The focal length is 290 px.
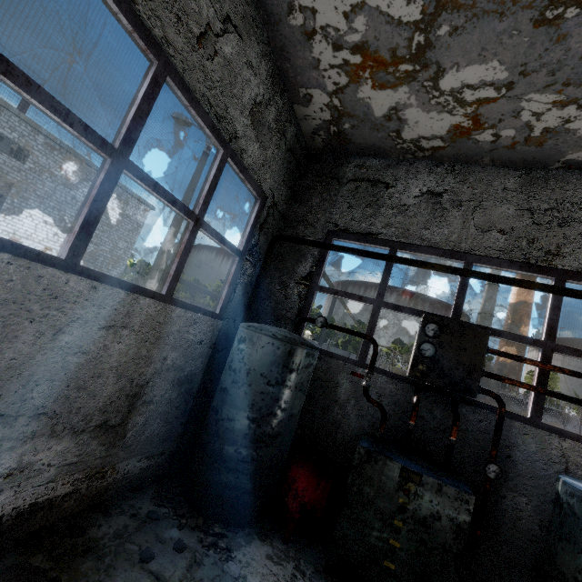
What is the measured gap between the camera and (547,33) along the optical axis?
3.35 metres

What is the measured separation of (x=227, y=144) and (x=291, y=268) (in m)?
2.69

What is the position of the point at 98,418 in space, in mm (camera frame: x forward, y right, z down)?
(3383, -2236, 1485)

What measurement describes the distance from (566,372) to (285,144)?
589 centimetres

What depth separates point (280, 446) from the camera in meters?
4.33

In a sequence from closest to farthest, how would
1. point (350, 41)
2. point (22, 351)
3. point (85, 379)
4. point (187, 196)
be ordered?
point (22, 351) < point (85, 379) < point (350, 41) < point (187, 196)

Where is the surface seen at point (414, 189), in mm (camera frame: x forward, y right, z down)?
(5758, 2438, -2006)

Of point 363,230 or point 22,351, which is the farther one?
point 363,230

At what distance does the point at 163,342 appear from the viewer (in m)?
4.02

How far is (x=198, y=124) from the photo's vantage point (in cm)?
384

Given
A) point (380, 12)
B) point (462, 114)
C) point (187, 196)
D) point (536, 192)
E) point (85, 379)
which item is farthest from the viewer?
point (187, 196)

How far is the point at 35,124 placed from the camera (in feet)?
66.5

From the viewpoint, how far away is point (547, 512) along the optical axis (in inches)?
156

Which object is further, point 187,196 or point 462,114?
point 187,196

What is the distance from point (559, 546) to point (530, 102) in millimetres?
5547

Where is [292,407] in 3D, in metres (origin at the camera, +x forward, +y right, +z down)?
(4.41, 0.02, 1.77)

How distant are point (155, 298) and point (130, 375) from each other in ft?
3.26

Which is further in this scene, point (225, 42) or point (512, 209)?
point (512, 209)

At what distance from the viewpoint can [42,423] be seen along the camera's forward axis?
2.83 metres

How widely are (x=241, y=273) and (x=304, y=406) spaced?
8.90ft

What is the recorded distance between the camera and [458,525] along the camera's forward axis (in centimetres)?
344

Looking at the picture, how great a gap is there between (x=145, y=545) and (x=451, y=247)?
614cm

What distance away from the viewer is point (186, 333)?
4.41m
